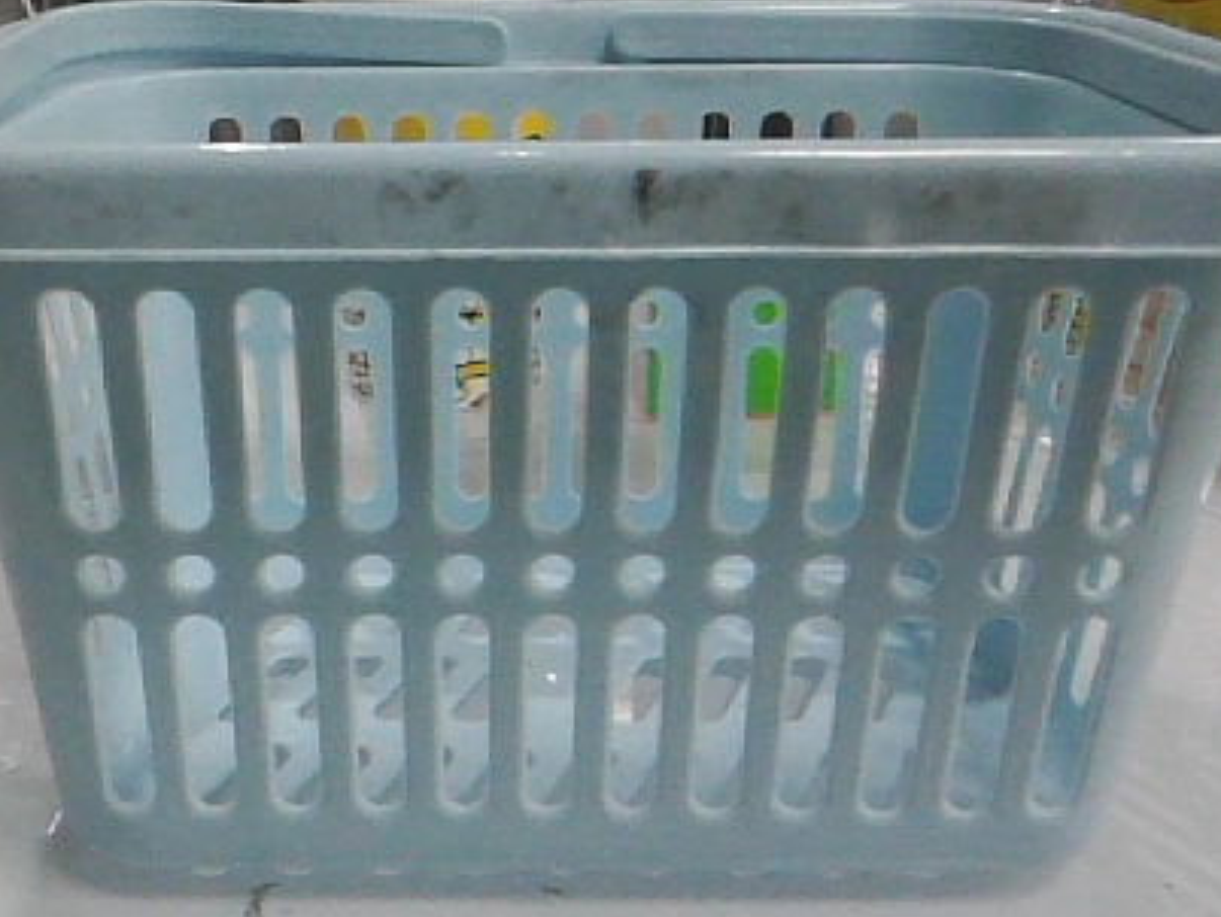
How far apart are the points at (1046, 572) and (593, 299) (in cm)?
11.4
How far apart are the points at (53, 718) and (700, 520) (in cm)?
15.3
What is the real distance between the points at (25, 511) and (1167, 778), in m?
0.30
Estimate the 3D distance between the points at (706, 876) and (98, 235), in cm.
21.0
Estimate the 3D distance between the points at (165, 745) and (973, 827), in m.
0.19
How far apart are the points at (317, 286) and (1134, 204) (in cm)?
14.7
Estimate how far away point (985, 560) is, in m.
0.31
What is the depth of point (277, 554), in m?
0.31
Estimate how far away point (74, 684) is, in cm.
33.1
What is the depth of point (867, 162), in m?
0.26
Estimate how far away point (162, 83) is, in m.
0.46
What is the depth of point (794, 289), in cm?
28.4
